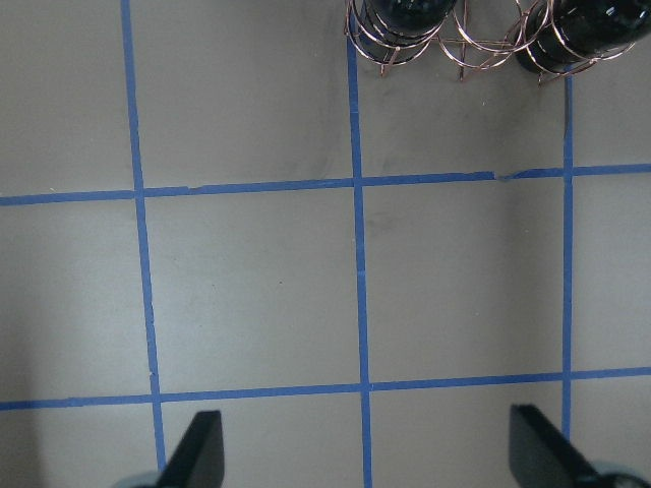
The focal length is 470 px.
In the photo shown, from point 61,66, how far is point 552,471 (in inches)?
22.80

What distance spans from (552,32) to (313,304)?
14.13 inches

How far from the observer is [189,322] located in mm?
539

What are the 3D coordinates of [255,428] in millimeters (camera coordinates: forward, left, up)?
(553, 89, -221)

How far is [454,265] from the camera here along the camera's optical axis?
53.6cm

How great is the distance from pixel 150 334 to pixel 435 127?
0.400 meters

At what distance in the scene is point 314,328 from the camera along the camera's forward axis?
542 mm

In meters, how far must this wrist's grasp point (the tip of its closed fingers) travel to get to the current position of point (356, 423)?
0.424

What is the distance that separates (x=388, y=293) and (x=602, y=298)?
0.249 meters

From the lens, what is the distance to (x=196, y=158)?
0.520 m

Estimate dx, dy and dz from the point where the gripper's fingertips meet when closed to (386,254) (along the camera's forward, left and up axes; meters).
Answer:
(0.374, -0.051, 0.044)

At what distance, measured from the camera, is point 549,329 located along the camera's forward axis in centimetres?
54.6

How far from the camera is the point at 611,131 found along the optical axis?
0.523 m

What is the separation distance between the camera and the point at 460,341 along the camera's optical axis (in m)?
0.546

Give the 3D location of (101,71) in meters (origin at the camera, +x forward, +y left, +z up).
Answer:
(0.509, 0.250, 0.184)

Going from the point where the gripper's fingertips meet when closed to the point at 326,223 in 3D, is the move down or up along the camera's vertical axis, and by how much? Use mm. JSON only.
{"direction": "up", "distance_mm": 80}

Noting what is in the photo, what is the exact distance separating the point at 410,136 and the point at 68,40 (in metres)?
0.385

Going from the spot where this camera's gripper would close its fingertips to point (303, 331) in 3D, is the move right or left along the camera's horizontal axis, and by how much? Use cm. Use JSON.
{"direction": "left", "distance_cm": 4.3}

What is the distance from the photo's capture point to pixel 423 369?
54.8cm

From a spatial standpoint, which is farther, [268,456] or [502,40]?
[268,456]

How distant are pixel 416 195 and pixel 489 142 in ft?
0.327

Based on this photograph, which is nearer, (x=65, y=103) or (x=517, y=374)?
(x=65, y=103)

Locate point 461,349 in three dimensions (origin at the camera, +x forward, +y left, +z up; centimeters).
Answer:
(54.7, -15.1, -12.6)

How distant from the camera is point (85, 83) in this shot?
1.674ft
